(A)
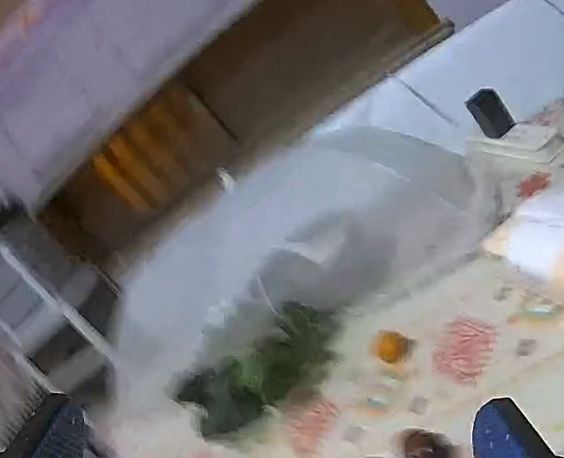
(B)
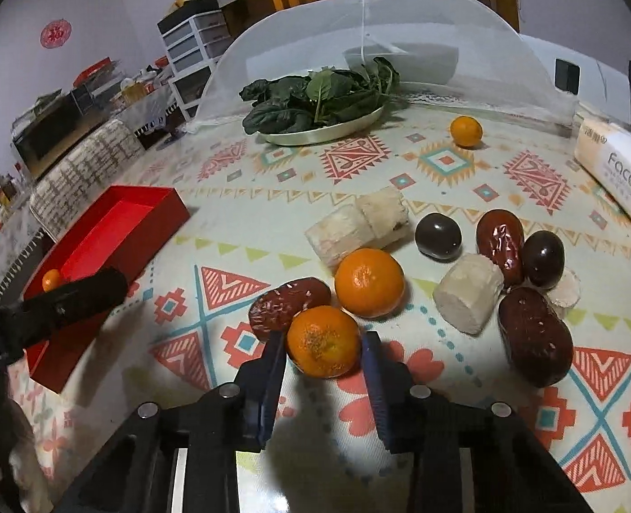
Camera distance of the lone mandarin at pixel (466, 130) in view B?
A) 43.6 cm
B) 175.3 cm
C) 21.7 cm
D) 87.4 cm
C
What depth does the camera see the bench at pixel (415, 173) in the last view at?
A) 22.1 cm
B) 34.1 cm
A
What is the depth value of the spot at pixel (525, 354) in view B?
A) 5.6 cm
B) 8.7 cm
B
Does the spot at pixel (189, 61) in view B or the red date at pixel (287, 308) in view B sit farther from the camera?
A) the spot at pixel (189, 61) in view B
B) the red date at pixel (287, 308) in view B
A
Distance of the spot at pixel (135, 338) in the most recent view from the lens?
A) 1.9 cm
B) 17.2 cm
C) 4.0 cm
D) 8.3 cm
B
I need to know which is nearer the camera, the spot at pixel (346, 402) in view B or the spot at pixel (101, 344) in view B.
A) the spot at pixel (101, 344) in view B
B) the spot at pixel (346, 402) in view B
B
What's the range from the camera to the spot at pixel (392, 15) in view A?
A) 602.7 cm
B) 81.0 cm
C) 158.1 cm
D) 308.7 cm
C
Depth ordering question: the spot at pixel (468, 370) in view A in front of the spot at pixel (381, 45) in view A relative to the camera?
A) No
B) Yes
B
